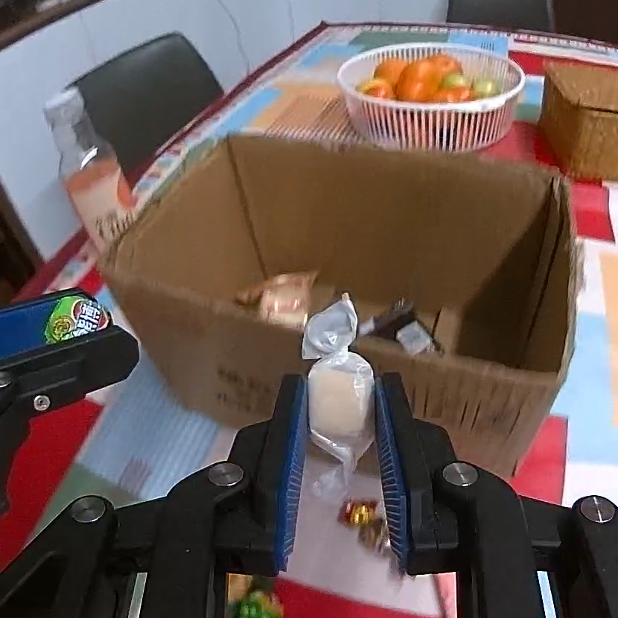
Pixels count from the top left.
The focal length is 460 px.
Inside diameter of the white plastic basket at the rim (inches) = 10.1
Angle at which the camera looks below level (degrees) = 48
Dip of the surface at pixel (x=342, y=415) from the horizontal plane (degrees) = 48
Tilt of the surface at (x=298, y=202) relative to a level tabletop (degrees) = 90
